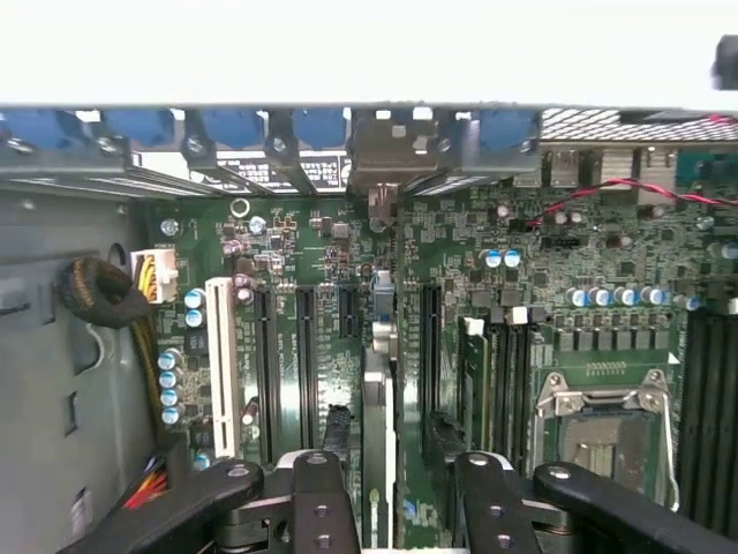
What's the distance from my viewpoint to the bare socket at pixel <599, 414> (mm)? about 241 mm
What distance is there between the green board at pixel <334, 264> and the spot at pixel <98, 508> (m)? about 0.144 m
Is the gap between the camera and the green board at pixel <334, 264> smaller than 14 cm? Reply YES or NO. NO
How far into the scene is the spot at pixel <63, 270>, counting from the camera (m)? about 0.162 m
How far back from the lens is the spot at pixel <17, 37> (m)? about 0.067 m
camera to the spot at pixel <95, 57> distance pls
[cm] about 6.8 cm
